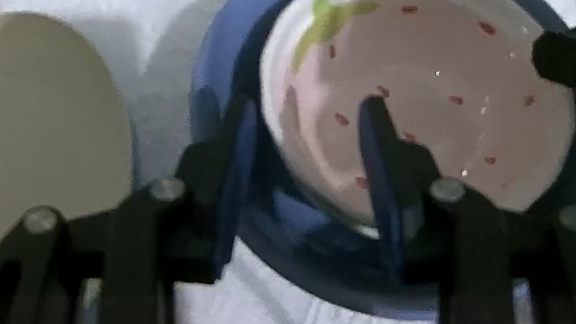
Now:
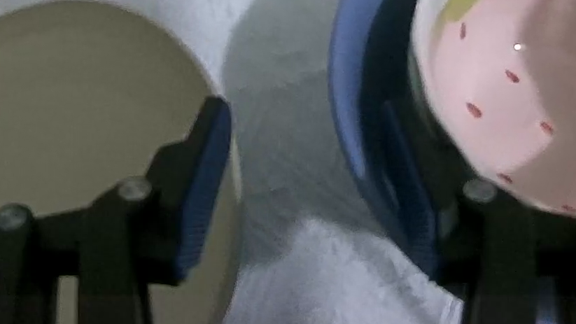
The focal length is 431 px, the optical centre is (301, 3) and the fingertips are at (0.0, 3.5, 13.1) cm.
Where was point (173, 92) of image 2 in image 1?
[102, 102]
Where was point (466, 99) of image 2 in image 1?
[335, 110]
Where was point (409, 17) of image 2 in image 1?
[263, 44]
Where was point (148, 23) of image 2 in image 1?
[82, 39]
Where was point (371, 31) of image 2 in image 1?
[240, 54]
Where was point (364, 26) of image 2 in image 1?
[234, 50]
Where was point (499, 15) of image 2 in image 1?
[370, 37]
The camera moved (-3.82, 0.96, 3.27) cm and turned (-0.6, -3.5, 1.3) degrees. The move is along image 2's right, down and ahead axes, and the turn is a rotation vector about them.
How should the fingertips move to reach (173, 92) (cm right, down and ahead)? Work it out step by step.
Match in image 1: (102, 102)
Lens distortion: too large to triangulate
Depth ≈ 17.0 cm
Right of the camera ≈ -5.3 cm
Down from the camera ≈ 3.7 cm
From the fingertips = (right, down, depth) - fingertips = (-5.3, 3.7, 17.0) - (0.0, 3.5, 13.1) = (-5.3, 0.2, 3.9) cm
Would the fingertips close on that exact spot? no
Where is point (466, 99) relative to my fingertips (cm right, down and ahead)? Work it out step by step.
Match in image 1: (335, 110)
Lens distortion: too large to triangulate
Depth ≈ 16.0 cm
Right of the camera ≈ 6.6 cm
Down from the camera ≈ 3.8 cm
From the fingertips = (right, down, depth) - fingertips = (6.6, 3.8, 16.0) - (0.0, 3.5, 13.1) = (6.6, 0.3, 2.9) cm
Would the fingertips close on that exact spot? no
